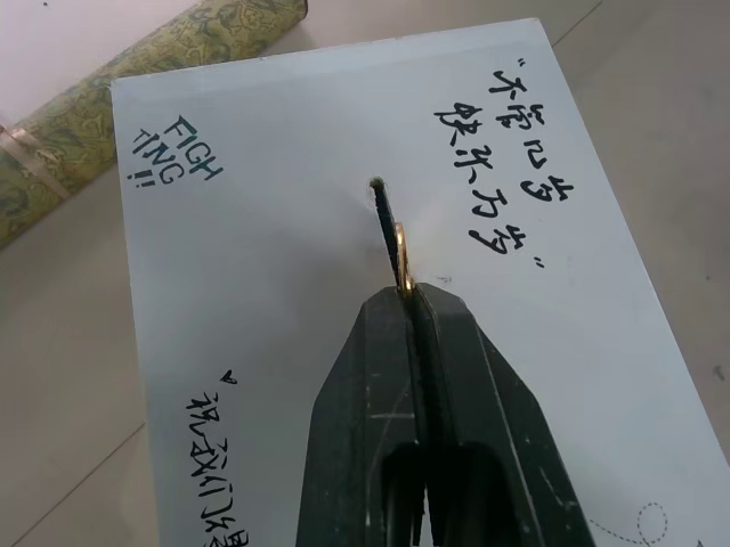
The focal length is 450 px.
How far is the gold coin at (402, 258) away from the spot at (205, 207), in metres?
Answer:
0.053
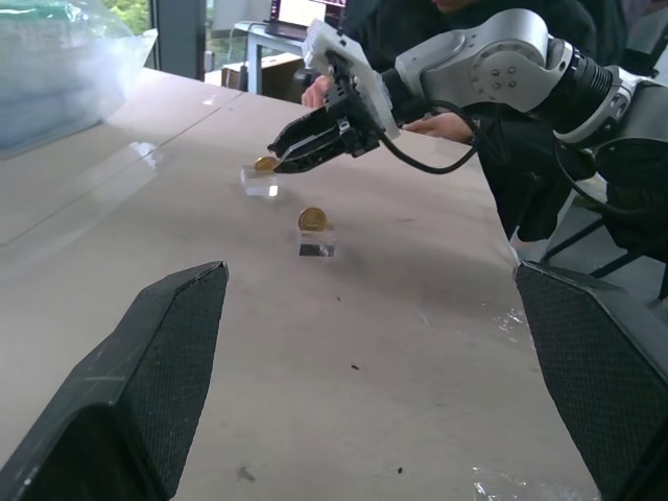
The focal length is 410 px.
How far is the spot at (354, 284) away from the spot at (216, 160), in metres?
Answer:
0.223
